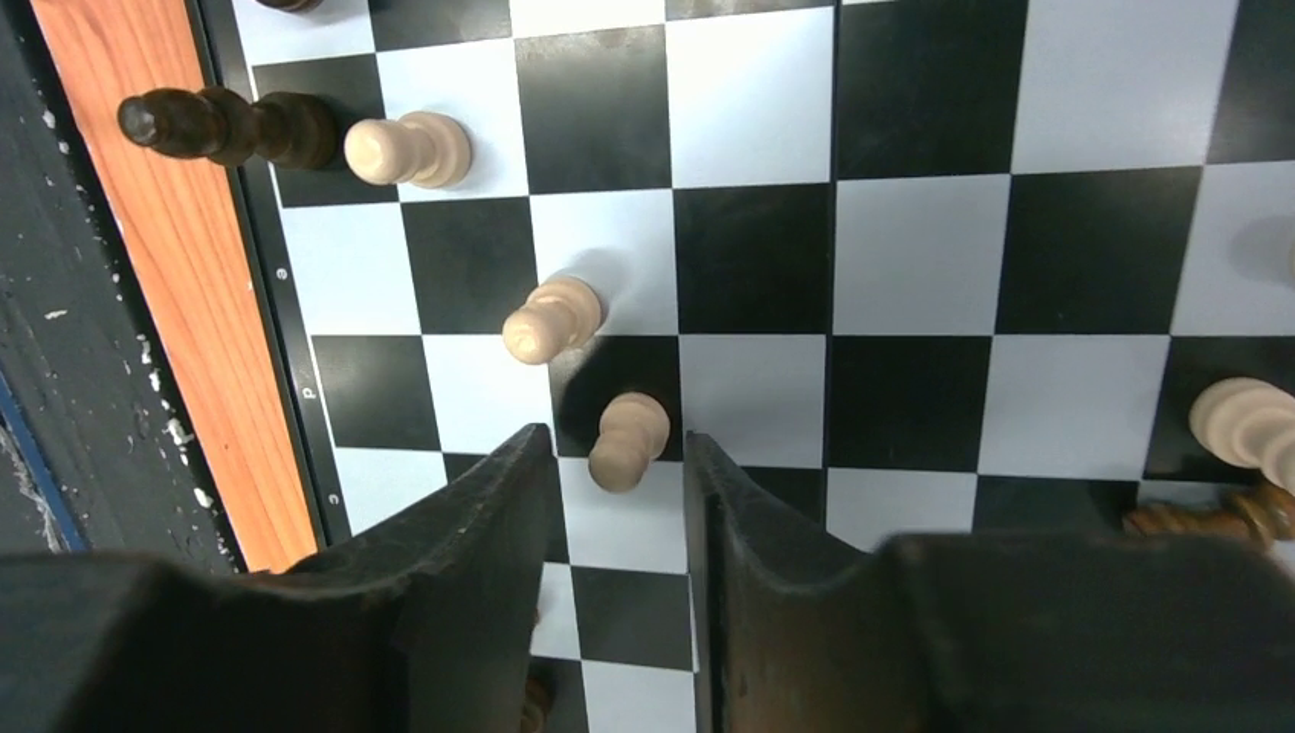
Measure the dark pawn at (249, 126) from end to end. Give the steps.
Physical size ≈ 4.2 cm
Edge pixels: (119, 124), (336, 129)
Size in the image = √((336 − 119)² + (129 − 124)²) = 217 px
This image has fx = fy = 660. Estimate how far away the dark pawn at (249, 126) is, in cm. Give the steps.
Depth = focal length × physical size / size in the image = 660 × 4.2 / 217 = 12.8 cm
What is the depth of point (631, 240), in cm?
14.2
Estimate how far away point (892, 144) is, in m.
0.12
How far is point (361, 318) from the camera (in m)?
0.16
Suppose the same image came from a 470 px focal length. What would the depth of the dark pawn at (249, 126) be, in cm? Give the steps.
Depth = focal length × physical size / size in the image = 470 × 4.2 / 217 = 9.1 cm
